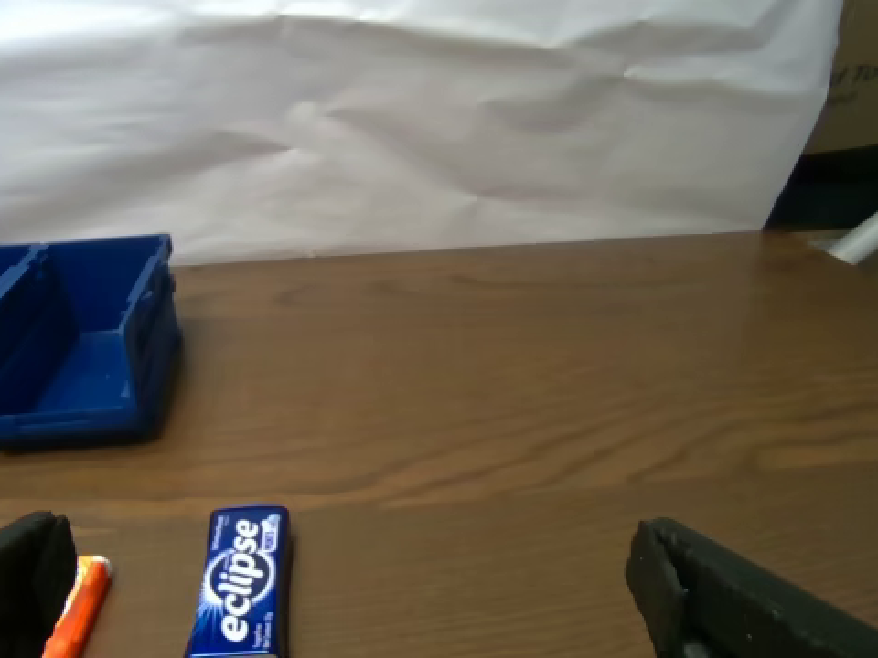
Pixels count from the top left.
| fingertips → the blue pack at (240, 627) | 17.8 centimetres |
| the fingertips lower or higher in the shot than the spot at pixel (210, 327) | lower |
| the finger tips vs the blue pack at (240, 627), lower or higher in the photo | higher |
